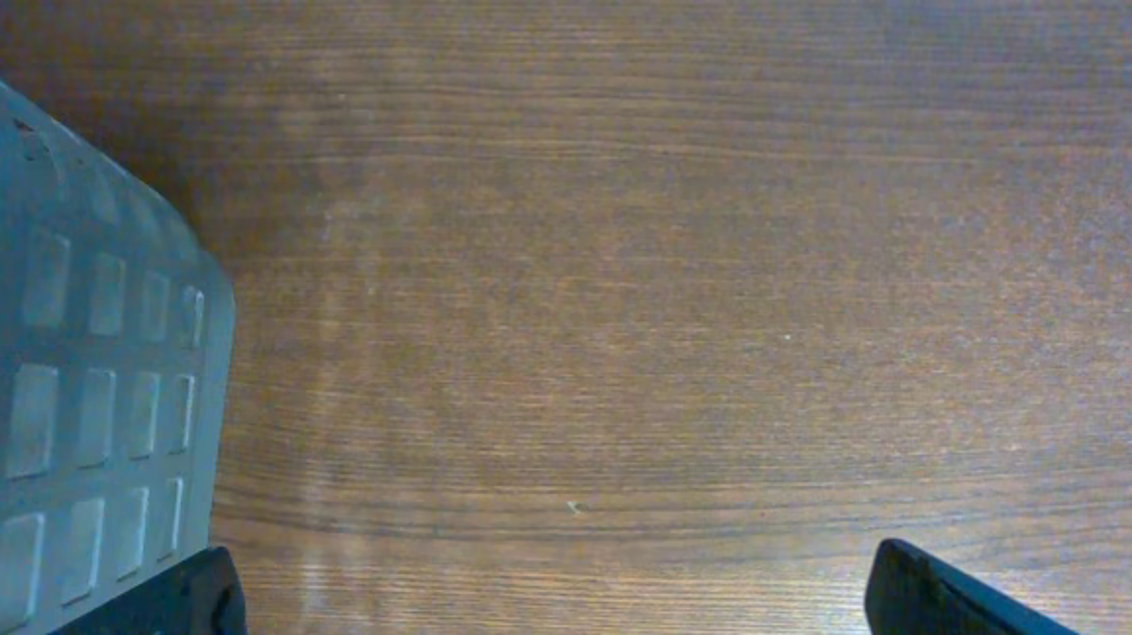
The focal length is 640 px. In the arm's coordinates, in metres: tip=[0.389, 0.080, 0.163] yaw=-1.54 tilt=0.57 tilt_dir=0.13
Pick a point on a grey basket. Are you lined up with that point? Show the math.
Grey basket: pixel (83, 304)
Spot straight below the gripper: (582, 479)
Gap right in the picture: about -0.131 m
Gap up in the picture: about 0.054 m
Picture right, in the arm's axes = (cos(yaw), sin(yaw)) = (cos(-1.54), sin(-1.54)) = (0.031, -1.000)
Picture up, in the arm's axes = (-sin(yaw), cos(yaw)) = (1.000, 0.031)
Move = gap right * picture right + gap up * picture up = -0.131 * (0.031, -1.000) + 0.054 * (1.000, 0.031) = (0.050, 0.133) m
Goal = tip + move = (0.389, 0.080) + (0.050, 0.133) = (0.439, 0.213) m
Length of the move = sqrt(0.050^2 + 0.133^2) = 0.142 m
Lined up (within 0.02 m)? 0.142 >= 0.02, so no
